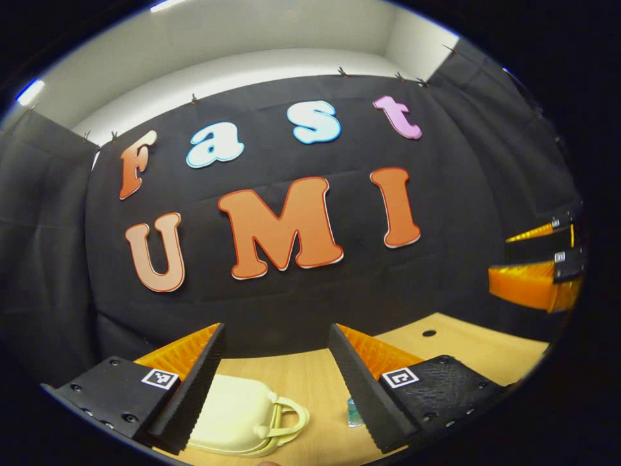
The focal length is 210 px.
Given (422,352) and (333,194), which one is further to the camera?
(333,194)

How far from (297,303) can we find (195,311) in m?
0.415

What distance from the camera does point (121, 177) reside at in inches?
26.66

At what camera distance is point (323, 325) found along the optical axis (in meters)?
0.731

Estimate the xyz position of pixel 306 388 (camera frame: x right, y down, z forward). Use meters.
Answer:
(0.014, 0.516, 0.446)

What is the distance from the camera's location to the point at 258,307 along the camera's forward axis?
2.321 ft

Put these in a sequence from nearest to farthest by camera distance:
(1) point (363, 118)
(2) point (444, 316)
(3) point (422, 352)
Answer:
(3) point (422, 352) → (2) point (444, 316) → (1) point (363, 118)

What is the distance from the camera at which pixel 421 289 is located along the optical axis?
754mm

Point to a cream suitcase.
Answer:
(239, 414)

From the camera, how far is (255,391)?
0.351 metres

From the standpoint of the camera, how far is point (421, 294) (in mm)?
754

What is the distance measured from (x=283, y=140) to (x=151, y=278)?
0.856 m

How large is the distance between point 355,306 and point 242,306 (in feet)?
1.406

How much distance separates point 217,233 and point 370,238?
0.566m

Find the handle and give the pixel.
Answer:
(287, 418)

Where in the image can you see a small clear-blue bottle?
[354,413]

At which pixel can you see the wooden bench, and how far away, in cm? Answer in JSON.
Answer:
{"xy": [310, 382], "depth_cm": 48.2}

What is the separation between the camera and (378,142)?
0.770 meters

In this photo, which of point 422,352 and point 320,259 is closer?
point 422,352

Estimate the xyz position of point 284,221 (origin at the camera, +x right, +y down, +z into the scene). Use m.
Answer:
(-0.091, -0.045, 0.722)

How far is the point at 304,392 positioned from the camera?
42.6 cm
